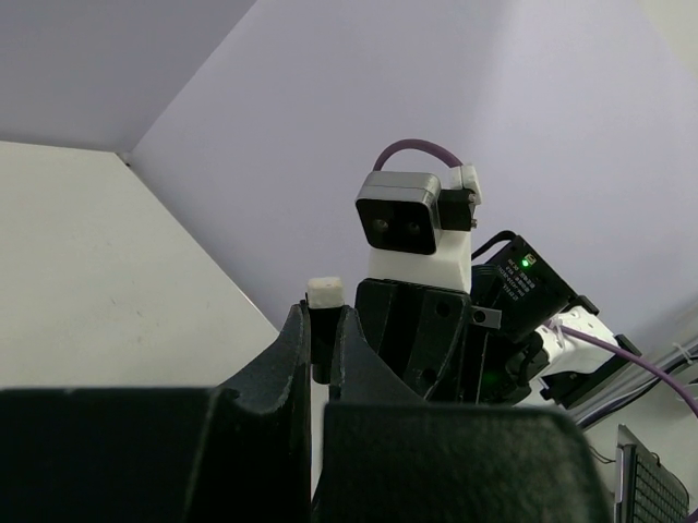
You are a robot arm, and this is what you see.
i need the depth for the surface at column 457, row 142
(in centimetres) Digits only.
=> 79.9
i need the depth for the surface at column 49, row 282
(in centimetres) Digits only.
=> 50.7
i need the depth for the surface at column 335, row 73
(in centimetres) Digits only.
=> 80.8
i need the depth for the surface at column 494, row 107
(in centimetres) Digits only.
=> 77.7
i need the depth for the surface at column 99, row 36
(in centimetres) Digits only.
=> 60.4
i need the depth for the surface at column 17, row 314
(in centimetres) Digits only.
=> 44.7
